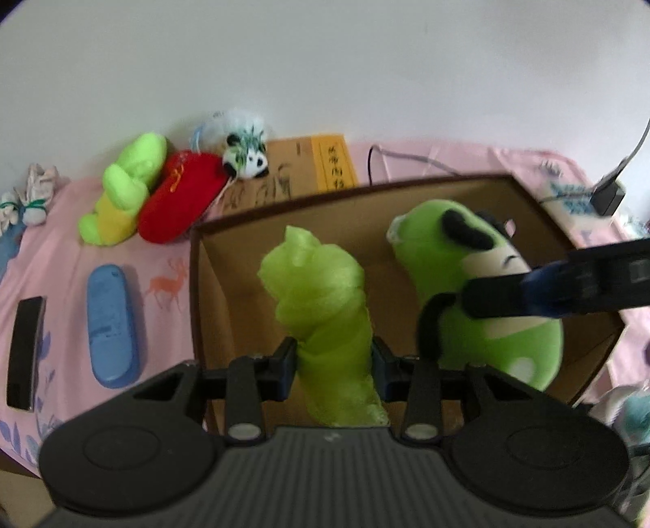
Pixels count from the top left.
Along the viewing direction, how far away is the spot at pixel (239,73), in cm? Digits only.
34.6
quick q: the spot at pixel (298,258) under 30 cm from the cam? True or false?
True.
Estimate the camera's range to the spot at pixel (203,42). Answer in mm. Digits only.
294
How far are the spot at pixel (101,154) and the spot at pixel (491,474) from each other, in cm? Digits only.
60.0
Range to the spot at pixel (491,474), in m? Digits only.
0.043
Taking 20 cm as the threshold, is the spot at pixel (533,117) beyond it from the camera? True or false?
True.
